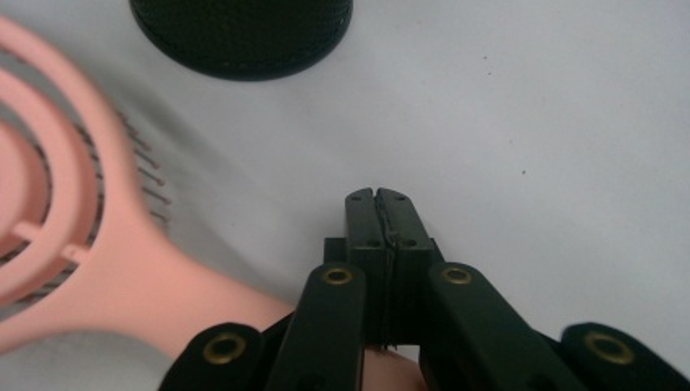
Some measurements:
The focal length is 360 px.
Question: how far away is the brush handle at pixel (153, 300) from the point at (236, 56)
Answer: The distance is about 8.4 cm.

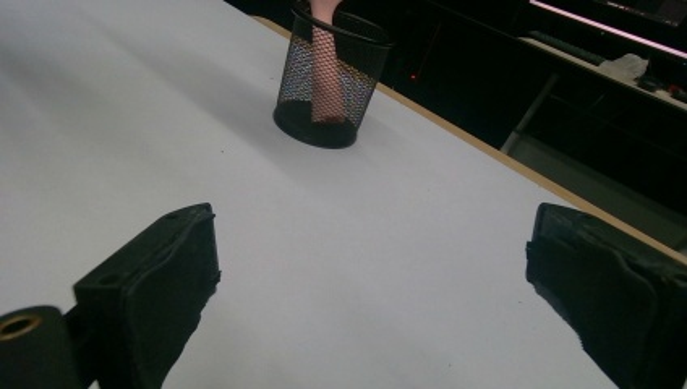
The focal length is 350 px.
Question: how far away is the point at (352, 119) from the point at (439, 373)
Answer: The distance is about 21.3 cm.

